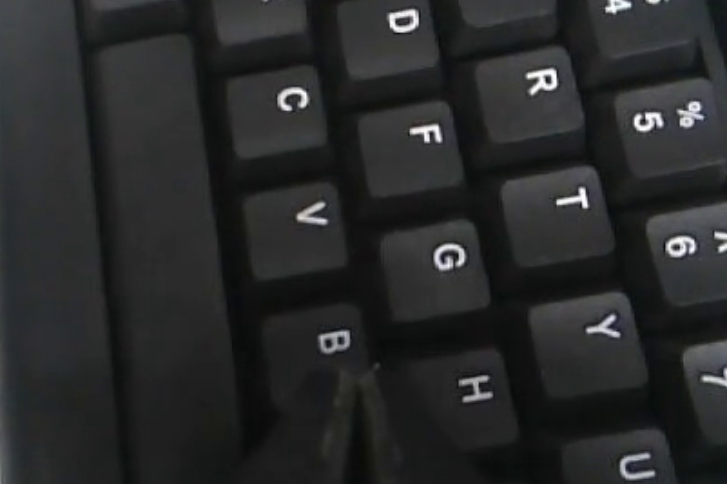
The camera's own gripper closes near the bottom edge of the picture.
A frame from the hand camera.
The three-part move needed to put the fingertips on the keyboard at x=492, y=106 is 0.021 m right, 0.044 m up and 0.030 m forward.
